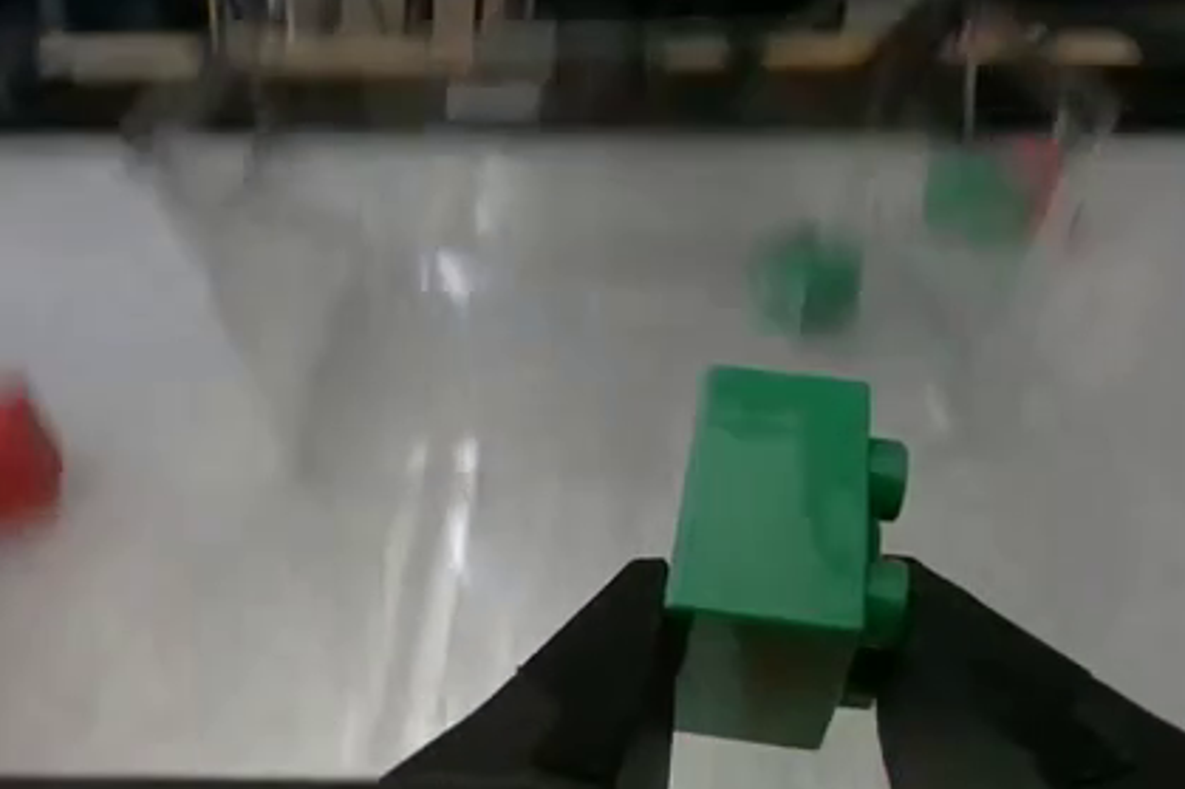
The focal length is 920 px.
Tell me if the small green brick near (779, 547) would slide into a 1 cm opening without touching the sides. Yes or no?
no
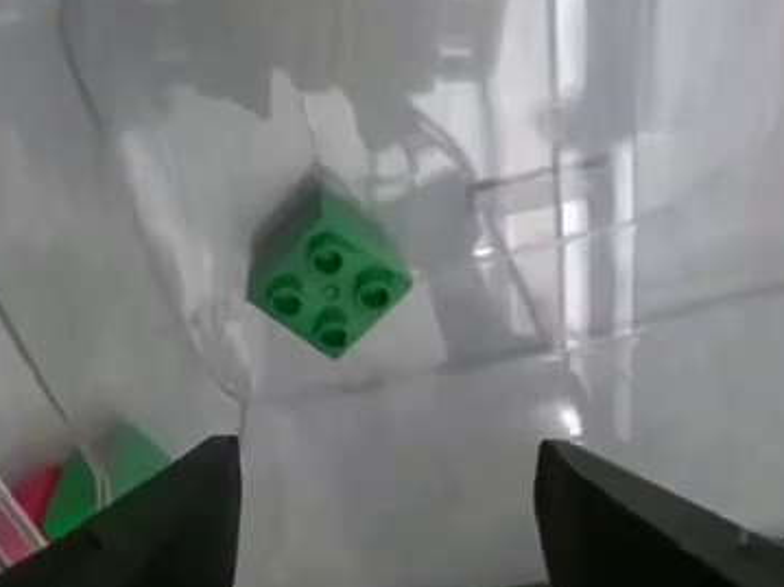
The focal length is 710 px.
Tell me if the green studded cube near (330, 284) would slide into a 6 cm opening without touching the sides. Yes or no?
yes
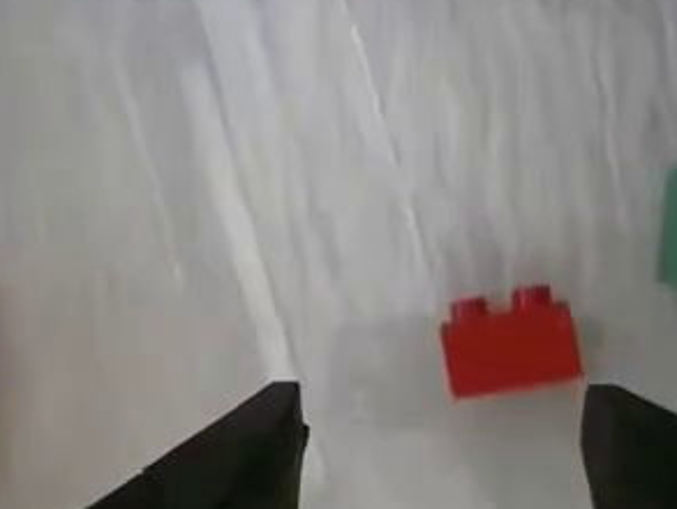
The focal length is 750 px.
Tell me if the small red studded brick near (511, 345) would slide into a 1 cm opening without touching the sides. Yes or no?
no
